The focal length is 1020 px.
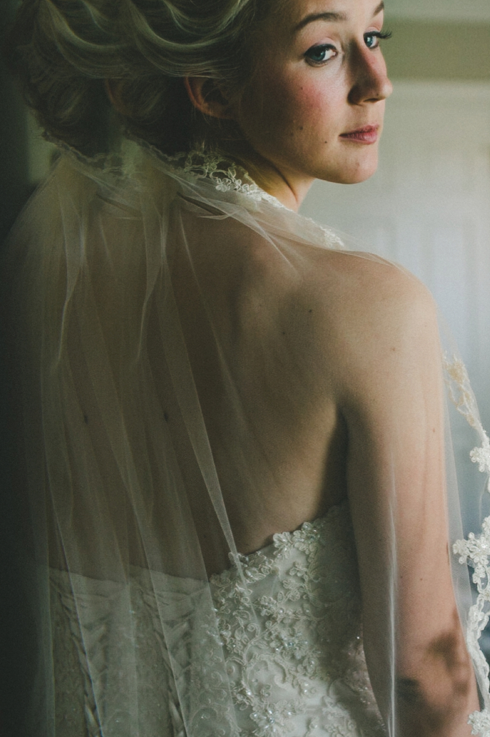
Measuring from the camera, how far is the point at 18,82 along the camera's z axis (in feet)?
1.69

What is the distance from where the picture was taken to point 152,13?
0.89m

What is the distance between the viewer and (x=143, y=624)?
901mm

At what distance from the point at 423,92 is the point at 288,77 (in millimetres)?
3841

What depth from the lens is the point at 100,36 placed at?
0.90m

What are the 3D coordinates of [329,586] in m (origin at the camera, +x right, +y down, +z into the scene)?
(0.07, 0.19, 0.88)

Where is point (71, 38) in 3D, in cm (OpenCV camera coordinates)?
(-15, -28, 89)

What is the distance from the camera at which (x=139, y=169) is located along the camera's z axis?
39.5 inches

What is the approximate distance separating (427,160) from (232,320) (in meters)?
3.89

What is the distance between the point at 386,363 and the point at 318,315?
0.07m

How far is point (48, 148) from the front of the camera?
3.90ft

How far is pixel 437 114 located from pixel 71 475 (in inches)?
158

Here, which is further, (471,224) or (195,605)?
(471,224)

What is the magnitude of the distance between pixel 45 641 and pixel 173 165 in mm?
445

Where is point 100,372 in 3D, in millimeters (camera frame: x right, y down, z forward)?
(-127, 4, 913)

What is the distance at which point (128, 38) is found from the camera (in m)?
0.90

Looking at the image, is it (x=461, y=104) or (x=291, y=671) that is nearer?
(x=291, y=671)

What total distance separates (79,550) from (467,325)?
3920 millimetres

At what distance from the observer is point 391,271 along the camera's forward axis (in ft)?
2.74

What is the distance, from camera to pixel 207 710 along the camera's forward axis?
0.87 meters
